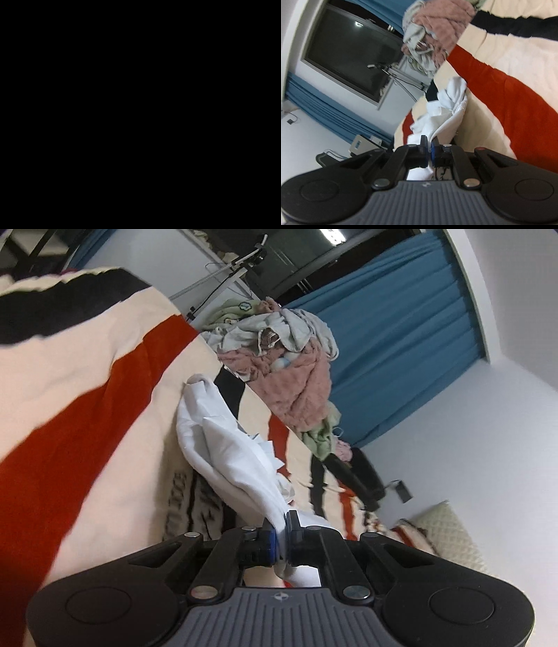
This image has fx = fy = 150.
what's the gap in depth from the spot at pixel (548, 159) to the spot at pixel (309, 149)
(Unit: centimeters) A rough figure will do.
143 cm
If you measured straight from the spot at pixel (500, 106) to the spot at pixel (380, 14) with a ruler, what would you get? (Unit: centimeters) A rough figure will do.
166 cm
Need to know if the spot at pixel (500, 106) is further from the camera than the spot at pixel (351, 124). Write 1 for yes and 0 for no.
0
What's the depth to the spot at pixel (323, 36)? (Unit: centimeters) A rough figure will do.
164 cm
